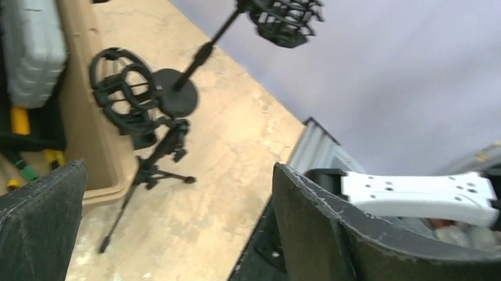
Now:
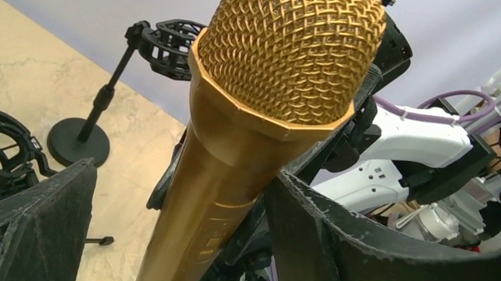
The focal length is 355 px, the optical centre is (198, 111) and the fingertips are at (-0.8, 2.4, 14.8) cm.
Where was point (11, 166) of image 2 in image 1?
[139, 100]
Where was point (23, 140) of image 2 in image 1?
[152, 81]
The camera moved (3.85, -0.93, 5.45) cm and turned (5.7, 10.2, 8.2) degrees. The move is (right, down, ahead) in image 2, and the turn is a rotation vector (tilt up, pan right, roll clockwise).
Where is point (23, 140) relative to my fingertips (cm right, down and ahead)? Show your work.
Match in image 1: (152, 81)
Lens distortion: small
With the camera's turn undone = (152, 81) rotated by (-5.7, -10.2, -8.2) degrees = (84, 128)
Shift in x = 84 - 23 = 61 px
Pixels from centre = 84 - 198 = -114 px
Depth = (focal length * move right - pixels from centre * move ahead) / shift = (355 * 3.85 - (-114) * 5.45) / 61 = (1366.75 - (-621.3)) / 61 = 1988.05 / 61 = 32.6 cm
Right of the camera ≈ -16.3 cm
Down from the camera ≈ 2.7 cm
Offset = (right, down, depth) - fingertips = (-16.3, 2.7, 32.6) - (-0.8, 2.4, 14.8) = (-15.5, 0.3, 17.8) cm
Is that point where the fingertips would close? no
